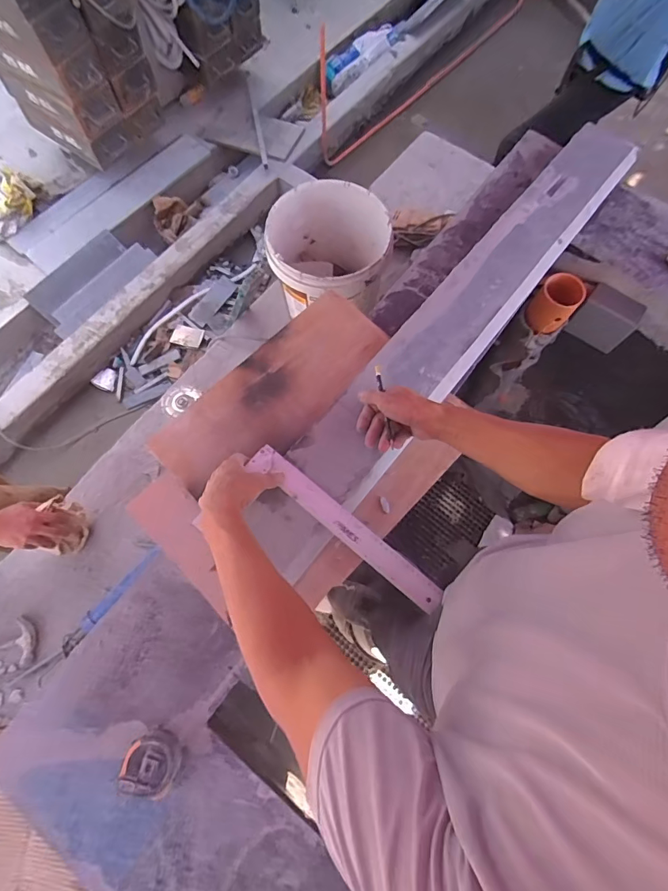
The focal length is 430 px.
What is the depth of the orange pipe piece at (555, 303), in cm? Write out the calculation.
Edges: (577, 276), (532, 331)
Real size ≈ 15.1 cm
Apparent size = √((577 − 532)² + (331 − 276)²) = 71 px
Depth = focal length × real size ÷ apparent size = 430 × 15.1 ÷ 71 = 91.5 cm
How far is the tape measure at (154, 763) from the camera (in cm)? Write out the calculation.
Edges: (164, 728), (140, 797)
Real size ≈ 9.7 cm
Apparent size = √((164 − 140)² + (797 − 728)²) = 73 px
Depth = focal length × real size ÷ apparent size = 430 × 9.7 ÷ 73 = 57.1 cm
